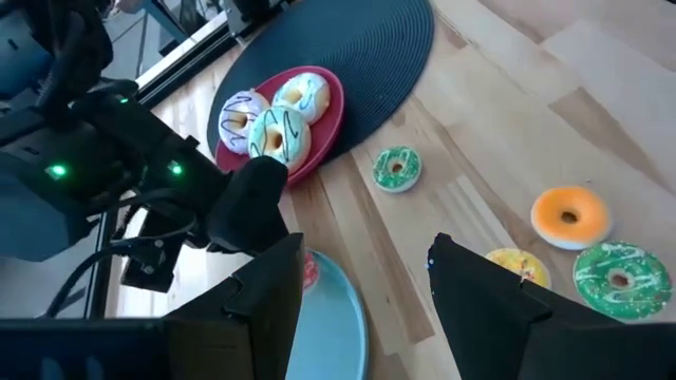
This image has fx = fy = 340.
Which way in the image, up or down, should the robot move the tiny yellow donut at [512, 259] to put it at the white-iced donut at [303, 94]? up
quick one: does the tiny yellow donut at [512, 259] move right or left to get to the white-iced donut at [303, 94]? left
Which way must the white-iced donut at [303, 94] move to reach the tiny orange donut at [571, 220], left or right? right
